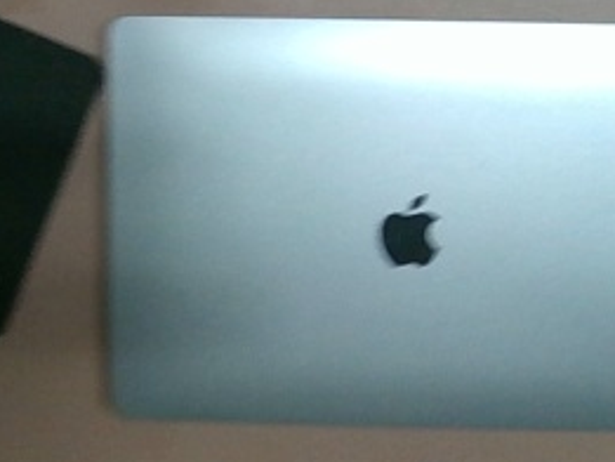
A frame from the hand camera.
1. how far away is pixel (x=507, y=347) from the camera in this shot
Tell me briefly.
That's 49.4 centimeters.
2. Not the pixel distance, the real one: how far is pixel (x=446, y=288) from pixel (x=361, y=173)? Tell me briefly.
Best guess: 7.5 centimeters.
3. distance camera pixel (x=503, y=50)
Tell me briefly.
Roughly 46.2 centimeters.
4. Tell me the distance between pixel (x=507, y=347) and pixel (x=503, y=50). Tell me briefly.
Estimated: 15.3 centimeters.
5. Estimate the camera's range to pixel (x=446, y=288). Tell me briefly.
Approximately 48.5 centimeters.
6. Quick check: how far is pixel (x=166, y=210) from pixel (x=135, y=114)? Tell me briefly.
Around 5.2 centimeters, point to point.
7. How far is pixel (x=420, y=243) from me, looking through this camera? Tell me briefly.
It's roughly 47.8 centimeters from the lens.
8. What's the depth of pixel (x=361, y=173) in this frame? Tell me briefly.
About 46.8 centimeters.
